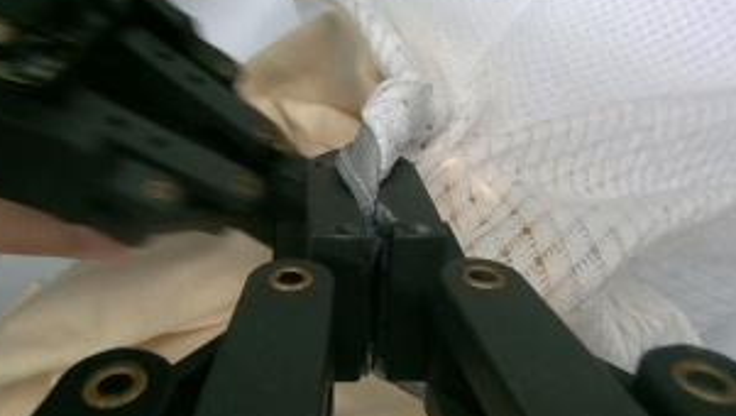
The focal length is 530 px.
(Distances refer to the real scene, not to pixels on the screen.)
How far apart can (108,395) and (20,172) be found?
7.3 centimetres

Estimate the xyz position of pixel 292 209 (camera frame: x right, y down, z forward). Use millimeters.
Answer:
(-21, 0, 143)

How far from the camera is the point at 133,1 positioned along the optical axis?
13.4 cm

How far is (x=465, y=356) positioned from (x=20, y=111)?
9.6 cm

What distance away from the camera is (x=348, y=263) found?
0.266ft

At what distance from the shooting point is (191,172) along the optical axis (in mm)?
122

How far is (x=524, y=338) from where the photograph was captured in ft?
0.210

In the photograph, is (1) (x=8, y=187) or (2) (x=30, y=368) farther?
(2) (x=30, y=368)

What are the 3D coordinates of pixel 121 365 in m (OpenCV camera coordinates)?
(-0.028, 0.018, 0.059)

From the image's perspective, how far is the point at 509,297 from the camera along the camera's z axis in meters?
0.072

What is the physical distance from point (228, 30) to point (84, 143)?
23.5cm

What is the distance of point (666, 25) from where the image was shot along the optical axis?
0.251 metres

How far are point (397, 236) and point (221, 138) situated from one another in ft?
0.271

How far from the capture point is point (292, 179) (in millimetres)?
143

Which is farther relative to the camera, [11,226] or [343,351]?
[11,226]

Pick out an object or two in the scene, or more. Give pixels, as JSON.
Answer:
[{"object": "white mesh laundry bag", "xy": [639, 106]}]

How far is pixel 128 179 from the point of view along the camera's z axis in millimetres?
113

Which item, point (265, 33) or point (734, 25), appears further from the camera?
point (265, 33)
